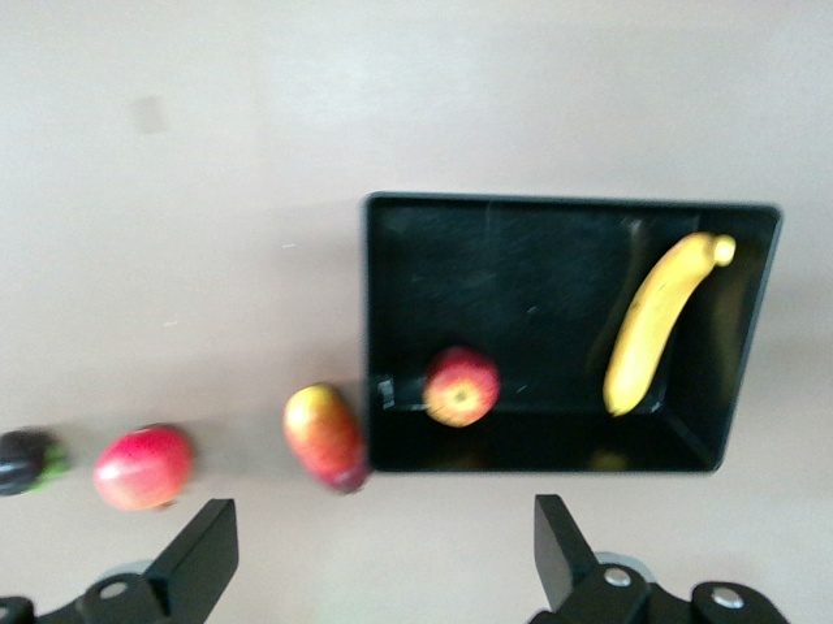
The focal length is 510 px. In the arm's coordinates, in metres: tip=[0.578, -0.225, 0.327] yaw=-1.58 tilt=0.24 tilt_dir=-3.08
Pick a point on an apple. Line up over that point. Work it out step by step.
Apple: at (462, 384)
Where the gripper would land: (402, 268)
Gap right in the picture ≈ 0.053 m
Gap up in the picture ≈ -0.095 m
Picture right, in the arm's axes = (cos(yaw), sin(yaw)) = (cos(-1.58), sin(-1.58)) = (-0.009, -1.000)
Picture up, in the arm's axes = (-sin(yaw), cos(yaw)) = (1.000, -0.009)
Move = gap right × picture right + gap up × picture up = 0.053 × (-0.009, -1.000) + (-0.095) × (1.000, -0.009) = (-0.095, -0.052) m
New position = tip + move = (0.578, -0.225) + (-0.095, -0.052) = (0.483, -0.277) m
Length of the move = √((-0.095)² + (-0.052)²) = 0.108 m
Lined up before moving (within 0.02 m)? 0.108 ≥ 0.02, so no
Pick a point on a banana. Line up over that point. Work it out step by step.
Banana: at (659, 323)
Where the gripper would land: (402, 268)
Gap right in the picture ≈ 0.242 m
Gap up in the picture ≈ -0.052 m
Picture right, in the arm's axes = (cos(yaw), sin(yaw)) = (cos(-1.58), sin(-1.58)) = (-0.009, -1.000)
Picture up, in the arm's axes = (-sin(yaw), cos(yaw)) = (1.000, -0.009)
Move = gap right × picture right + gap up × picture up = 0.242 × (-0.009, -1.000) + (-0.052) × (1.000, -0.009) = (-0.054, -0.242) m
New position = tip + move = (0.578, -0.225) + (-0.054, -0.242) = (0.524, -0.467) m
Length of the move = √((-0.054)² + (-0.242)²) = 0.248 m
Lined up before moving (within 0.02 m)? 0.248 ≥ 0.02, so no
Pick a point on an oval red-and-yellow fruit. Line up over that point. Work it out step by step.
Oval red-and-yellow fruit: at (326, 436)
Where the gripper would land: (402, 268)
Gap right in the picture ≈ -0.078 m
Gap up in the picture ≈ -0.153 m
Picture right, in the arm's axes = (cos(yaw), sin(yaw)) = (cos(-1.58), sin(-1.58)) = (-0.009, -1.000)
Picture up, in the arm's axes = (-sin(yaw), cos(yaw)) = (1.000, -0.009)
Move = gap right × picture right + gap up × picture up = -0.078 × (-0.009, -1.000) + (-0.153) × (1.000, -0.009) = (-0.152, 0.079) m
New position = tip + move = (0.578, -0.225) + (-0.152, 0.079) = (0.426, -0.146) m
Length of the move = √((-0.152)² + 0.079²) = 0.171 m
Lined up before moving (within 0.02 m)? 0.171 ≥ 0.02, so no
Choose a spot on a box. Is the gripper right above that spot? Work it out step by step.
Box: at (559, 220)
Where the gripper would land: (402, 268)
Gap right in the picture ≈ 0.149 m
Gap up in the picture ≈ 0.042 m
Picture right, in the arm's axes = (cos(yaw), sin(yaw)) = (cos(-1.58), sin(-1.58)) = (-0.009, -1.000)
Picture up, in the arm's axes = (-sin(yaw), cos(yaw)) = (1.000, -0.009)
Move = gap right × picture right + gap up × picture up = 0.149 × (-0.009, -1.000) + 0.042 × (1.000, -0.009) = (0.041, -0.149) m
New position = tip + move = (0.578, -0.225) + (0.041, -0.149) = (0.619, -0.374) m
Length of the move = √(0.041² + (-0.149)²) = 0.155 m
Lined up (within 0.02 m)? 0.155 ≥ 0.02, so no
